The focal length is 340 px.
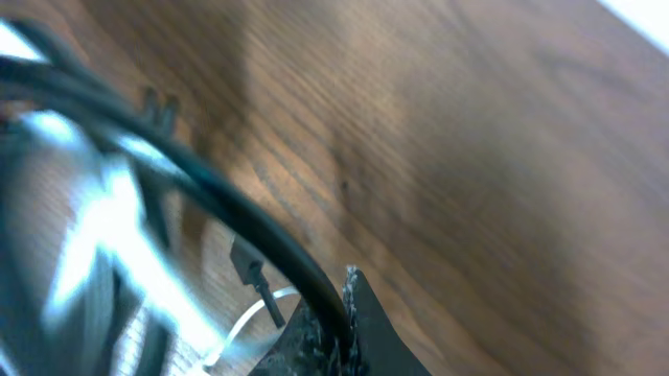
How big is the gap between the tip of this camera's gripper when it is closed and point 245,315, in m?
0.116

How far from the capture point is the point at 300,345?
6.5 centimetres

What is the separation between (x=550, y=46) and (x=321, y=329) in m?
0.319

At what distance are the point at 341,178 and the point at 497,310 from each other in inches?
5.24

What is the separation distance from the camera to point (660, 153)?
0.906 ft

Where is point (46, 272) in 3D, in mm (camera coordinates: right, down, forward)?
(-153, 46, 181)

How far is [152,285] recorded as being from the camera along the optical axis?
0.188m

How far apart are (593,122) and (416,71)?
0.503ft

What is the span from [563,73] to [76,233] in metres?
0.367

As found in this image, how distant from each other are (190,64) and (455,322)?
23.9cm

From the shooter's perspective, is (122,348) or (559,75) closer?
(122,348)

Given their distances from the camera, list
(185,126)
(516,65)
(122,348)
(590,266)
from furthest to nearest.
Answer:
(516,65), (590,266), (185,126), (122,348)

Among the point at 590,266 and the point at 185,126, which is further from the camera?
the point at 590,266

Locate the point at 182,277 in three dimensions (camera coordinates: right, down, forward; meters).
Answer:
(-0.085, 0.052, 0.192)

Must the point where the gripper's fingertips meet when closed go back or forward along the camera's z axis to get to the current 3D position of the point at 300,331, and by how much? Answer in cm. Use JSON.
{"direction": "back", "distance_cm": 2.5}

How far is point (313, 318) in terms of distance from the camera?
76 mm

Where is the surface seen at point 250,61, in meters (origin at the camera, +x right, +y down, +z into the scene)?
(-0.055, -0.086, 0.231)

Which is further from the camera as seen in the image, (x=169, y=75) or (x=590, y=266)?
(x=590, y=266)

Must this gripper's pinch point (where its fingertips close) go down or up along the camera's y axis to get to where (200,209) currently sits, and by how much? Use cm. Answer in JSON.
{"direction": "up", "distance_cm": 2.1}

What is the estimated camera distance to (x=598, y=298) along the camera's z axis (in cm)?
23.4

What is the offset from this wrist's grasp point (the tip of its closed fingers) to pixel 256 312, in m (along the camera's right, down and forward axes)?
(-0.043, 0.038, 0.099)

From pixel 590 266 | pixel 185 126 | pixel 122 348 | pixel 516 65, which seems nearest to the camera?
pixel 122 348

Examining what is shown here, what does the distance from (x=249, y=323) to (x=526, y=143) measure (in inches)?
9.12

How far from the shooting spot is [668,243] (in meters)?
0.256

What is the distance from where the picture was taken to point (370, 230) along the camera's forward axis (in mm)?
217

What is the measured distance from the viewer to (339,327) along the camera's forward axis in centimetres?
7.0

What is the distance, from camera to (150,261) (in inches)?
7.52
